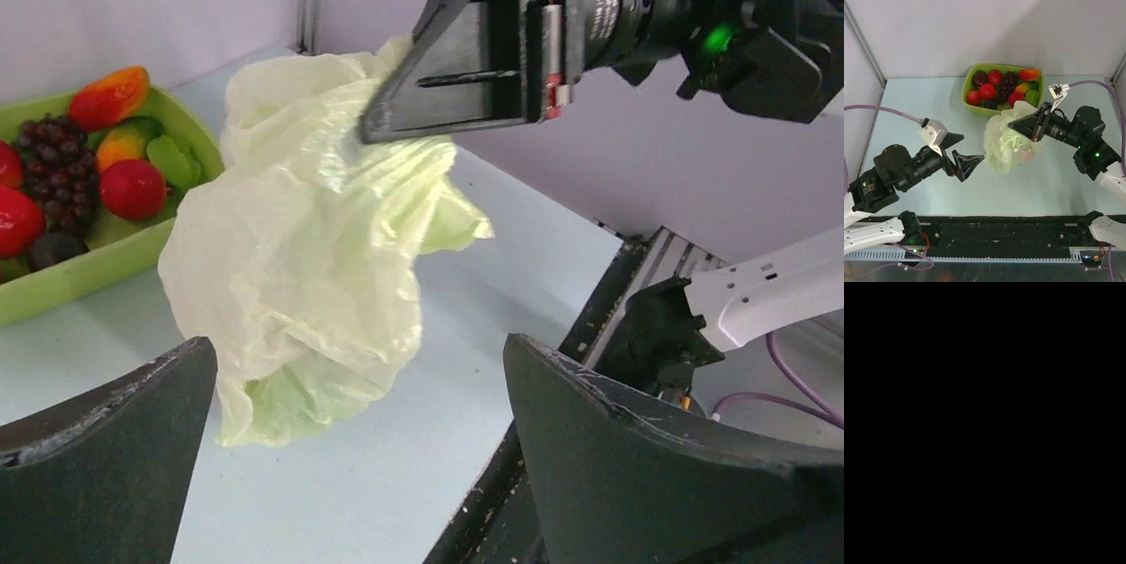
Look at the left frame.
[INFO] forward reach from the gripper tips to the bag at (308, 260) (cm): 7.6
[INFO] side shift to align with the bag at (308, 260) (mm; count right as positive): -23
